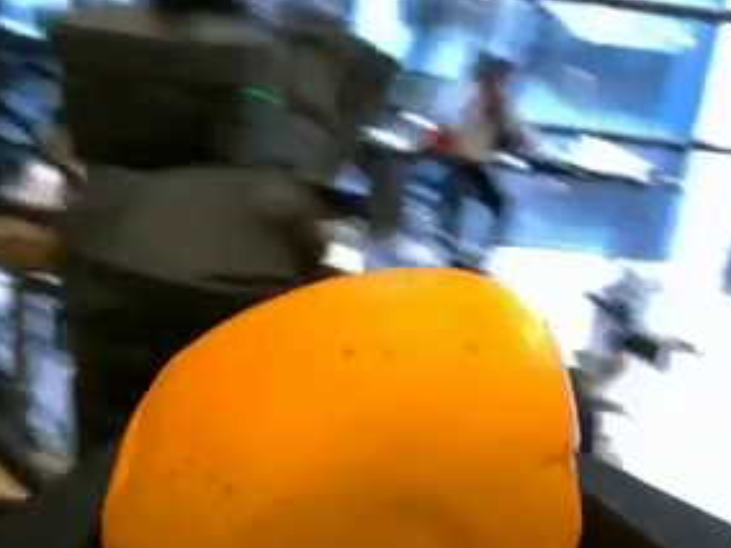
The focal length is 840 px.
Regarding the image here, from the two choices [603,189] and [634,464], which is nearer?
[634,464]

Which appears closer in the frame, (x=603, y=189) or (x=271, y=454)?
(x=271, y=454)

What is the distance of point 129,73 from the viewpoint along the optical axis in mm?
223

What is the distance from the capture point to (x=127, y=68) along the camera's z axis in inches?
8.77

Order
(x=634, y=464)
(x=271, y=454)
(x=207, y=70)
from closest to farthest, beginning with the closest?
(x=271, y=454) < (x=207, y=70) < (x=634, y=464)

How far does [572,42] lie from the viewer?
392.4 centimetres

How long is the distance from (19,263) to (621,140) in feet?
10.438

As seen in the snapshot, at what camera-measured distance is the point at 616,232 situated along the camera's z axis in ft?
13.740

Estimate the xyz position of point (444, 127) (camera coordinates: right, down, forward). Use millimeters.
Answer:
(332, -645, 3839)

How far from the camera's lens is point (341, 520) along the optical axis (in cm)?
7.3

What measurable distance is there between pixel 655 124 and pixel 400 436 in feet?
14.106

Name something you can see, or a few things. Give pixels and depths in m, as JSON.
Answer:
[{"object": "orange fruit", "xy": [346, 531], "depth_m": 0.073}]

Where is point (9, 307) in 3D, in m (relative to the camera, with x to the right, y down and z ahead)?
(-0.702, 0.064, 1.583)

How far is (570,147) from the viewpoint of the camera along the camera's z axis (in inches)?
158.72

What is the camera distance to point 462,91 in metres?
3.833

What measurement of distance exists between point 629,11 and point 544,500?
419.5 centimetres

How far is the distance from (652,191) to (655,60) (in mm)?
596

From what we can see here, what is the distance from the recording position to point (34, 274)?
155.8 centimetres
